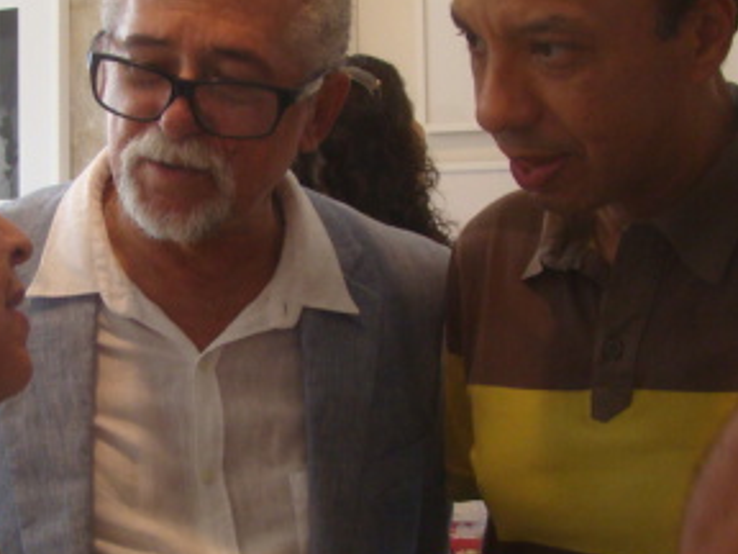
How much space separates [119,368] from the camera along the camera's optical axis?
146 cm

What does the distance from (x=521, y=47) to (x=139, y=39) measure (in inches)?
20.3

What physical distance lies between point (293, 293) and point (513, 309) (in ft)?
1.13

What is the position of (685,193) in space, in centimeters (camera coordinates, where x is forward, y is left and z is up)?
(117, -29, 8)

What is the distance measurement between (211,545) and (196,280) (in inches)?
12.9

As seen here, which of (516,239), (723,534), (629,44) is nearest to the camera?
(723,534)

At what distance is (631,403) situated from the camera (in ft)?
3.77

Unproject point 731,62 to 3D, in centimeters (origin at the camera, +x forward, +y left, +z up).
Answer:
(258, -72, 43)

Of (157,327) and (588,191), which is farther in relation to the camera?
(157,327)

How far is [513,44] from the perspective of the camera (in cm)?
111

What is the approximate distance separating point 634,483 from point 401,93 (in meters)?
1.19

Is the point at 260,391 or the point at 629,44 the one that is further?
the point at 260,391

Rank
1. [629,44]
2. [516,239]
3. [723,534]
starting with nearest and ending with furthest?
1. [723,534]
2. [629,44]
3. [516,239]

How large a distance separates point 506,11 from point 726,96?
249mm

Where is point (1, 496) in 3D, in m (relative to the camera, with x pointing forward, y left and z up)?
(1.38, 0.43, -0.26)

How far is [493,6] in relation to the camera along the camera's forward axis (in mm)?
1100

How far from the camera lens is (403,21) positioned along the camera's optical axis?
284cm

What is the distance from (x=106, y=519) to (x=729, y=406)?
2.31 feet

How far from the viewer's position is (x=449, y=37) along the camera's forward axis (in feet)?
9.11

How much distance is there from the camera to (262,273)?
1555 mm

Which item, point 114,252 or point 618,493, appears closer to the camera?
point 618,493

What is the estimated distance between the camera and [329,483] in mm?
1436

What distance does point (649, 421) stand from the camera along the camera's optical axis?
114cm
